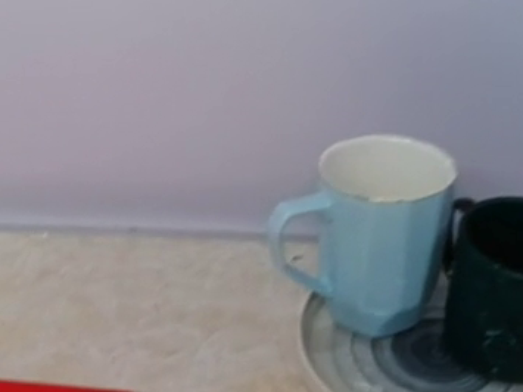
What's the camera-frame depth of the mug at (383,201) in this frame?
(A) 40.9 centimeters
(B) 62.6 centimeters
(A)
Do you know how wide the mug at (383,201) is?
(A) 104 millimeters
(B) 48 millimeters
(A)
